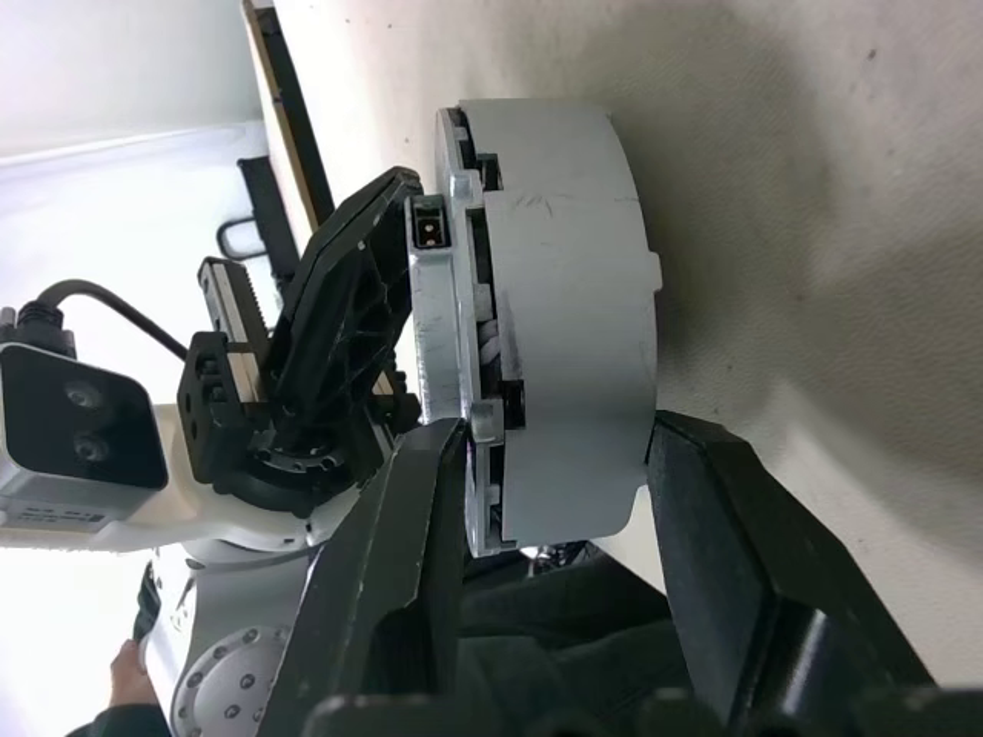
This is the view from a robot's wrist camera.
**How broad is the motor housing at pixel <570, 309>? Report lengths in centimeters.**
3.9 centimeters.

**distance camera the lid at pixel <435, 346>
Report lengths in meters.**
0.102 meters.

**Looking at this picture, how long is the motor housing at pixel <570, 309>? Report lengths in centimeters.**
7.8 centimeters.

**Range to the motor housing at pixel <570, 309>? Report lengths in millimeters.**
89 millimeters.

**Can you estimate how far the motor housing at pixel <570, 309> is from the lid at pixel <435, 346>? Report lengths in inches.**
1.0 inches.

